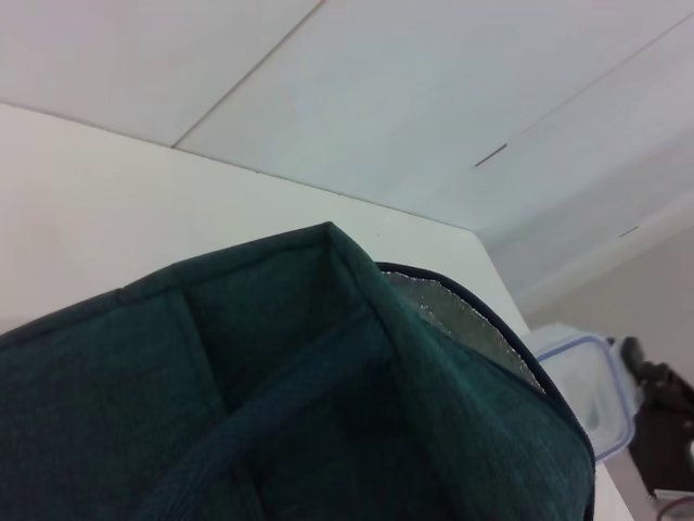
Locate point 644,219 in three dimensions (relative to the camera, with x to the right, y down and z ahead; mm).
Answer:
(594, -85, 1304)

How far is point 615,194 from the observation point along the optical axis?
3.565 feet

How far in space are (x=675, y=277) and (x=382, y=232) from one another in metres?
1.067

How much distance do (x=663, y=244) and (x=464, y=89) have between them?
1.127 meters

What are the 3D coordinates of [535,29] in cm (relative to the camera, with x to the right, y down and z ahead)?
(16.4, -19.7, 56.3)

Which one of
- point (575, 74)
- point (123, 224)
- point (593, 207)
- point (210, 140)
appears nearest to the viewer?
point (123, 224)

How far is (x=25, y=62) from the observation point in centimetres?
38.9

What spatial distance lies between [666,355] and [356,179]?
1.150 meters

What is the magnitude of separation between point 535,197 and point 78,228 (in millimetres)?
707

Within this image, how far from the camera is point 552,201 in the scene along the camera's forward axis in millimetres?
998

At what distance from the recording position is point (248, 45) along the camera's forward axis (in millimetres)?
449

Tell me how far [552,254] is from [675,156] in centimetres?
30.5

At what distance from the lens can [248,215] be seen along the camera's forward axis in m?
0.553

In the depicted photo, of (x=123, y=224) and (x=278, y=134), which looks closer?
(x=123, y=224)

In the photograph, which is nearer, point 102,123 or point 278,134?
point 102,123

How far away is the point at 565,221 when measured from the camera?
1114 millimetres

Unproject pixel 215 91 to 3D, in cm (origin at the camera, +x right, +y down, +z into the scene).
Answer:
(-9.0, -12.4, 47.8)

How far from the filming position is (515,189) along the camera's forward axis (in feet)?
2.927

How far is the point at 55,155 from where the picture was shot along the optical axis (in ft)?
1.374

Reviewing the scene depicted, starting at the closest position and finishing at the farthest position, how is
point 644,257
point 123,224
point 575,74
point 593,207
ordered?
point 123,224 < point 575,74 < point 593,207 < point 644,257

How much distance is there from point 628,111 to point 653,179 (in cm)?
34.0

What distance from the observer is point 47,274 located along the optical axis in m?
0.367

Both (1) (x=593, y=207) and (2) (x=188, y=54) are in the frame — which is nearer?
(2) (x=188, y=54)
